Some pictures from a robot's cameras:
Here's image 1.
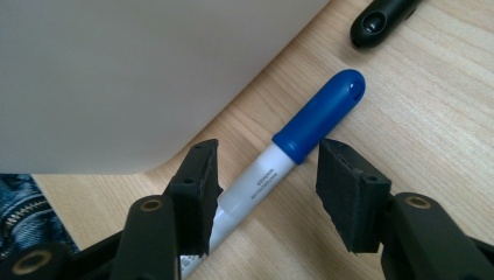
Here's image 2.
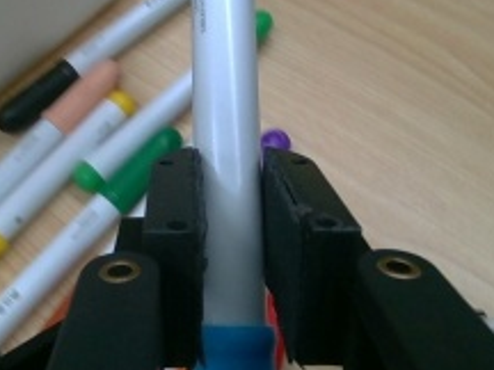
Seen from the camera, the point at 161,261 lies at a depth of 74 millimetres.
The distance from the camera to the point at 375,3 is 290 millimetres.
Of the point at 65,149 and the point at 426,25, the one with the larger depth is the point at 426,25.
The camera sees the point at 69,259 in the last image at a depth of 205 millimetres.
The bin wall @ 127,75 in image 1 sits 67 millimetres from the camera.
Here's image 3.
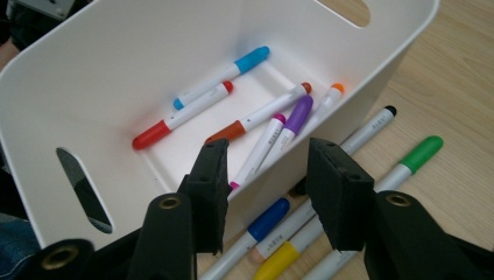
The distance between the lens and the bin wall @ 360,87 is 129 millimetres.
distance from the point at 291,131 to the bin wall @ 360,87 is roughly 133 millimetres
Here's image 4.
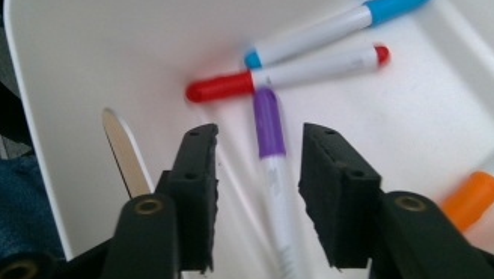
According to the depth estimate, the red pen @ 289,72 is 213 millimetres from the camera.
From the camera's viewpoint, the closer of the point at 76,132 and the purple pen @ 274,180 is the point at 76,132.
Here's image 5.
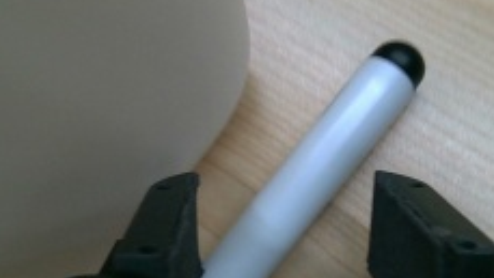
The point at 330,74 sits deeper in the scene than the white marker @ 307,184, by 21 millimetres.
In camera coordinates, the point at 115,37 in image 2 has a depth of 252 millimetres.
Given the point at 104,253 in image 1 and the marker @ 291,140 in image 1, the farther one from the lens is the marker @ 291,140 in image 1.
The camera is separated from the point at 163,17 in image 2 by 270 millimetres.
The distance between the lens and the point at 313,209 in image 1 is 114 millimetres.
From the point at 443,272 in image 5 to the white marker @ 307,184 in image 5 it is 46 millimetres.
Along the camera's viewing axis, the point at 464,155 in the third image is 244 millimetres out.
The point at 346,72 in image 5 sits 131 millimetres from the camera.
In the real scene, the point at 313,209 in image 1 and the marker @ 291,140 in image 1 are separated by 33 millimetres, point to point.
